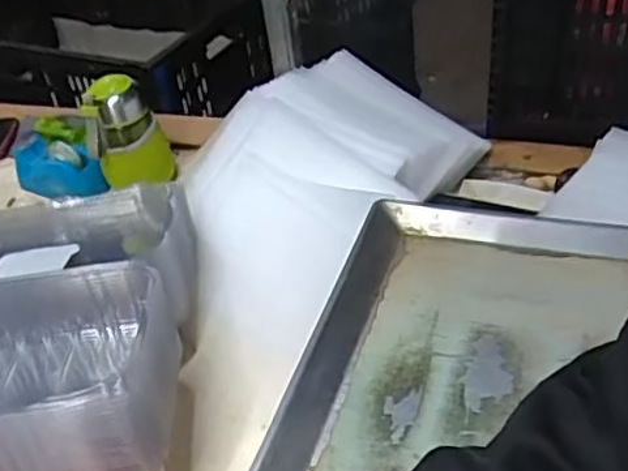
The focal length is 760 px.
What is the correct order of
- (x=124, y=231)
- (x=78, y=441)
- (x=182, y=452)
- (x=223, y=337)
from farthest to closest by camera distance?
(x=124, y=231)
(x=223, y=337)
(x=182, y=452)
(x=78, y=441)

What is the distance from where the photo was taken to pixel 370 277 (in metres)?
0.62

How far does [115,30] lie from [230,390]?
1115 mm

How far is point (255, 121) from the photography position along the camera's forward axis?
878 millimetres

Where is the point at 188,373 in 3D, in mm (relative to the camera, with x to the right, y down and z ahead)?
(-120, 132, 716)

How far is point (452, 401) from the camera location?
51.6cm

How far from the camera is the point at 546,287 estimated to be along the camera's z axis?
58.9cm

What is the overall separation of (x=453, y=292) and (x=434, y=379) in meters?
0.09

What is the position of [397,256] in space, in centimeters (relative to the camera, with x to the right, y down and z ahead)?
(7.0, 1.8, 63.6)

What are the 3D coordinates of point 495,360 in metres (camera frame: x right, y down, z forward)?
(0.131, 0.091, 0.541)

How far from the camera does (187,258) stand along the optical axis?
74.1 centimetres

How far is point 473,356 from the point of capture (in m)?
0.55

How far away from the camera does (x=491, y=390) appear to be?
20.41 inches

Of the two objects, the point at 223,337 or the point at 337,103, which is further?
the point at 337,103

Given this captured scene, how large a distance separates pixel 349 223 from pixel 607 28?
0.35 meters

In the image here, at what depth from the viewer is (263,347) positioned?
0.72 meters

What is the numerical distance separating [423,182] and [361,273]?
0.24 m

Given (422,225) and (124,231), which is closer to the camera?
(422,225)

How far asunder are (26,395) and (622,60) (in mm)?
693

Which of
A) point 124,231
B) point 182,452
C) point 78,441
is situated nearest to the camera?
point 78,441

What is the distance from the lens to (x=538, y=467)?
0.30 meters

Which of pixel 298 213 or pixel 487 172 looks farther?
pixel 487 172

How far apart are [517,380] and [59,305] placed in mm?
403
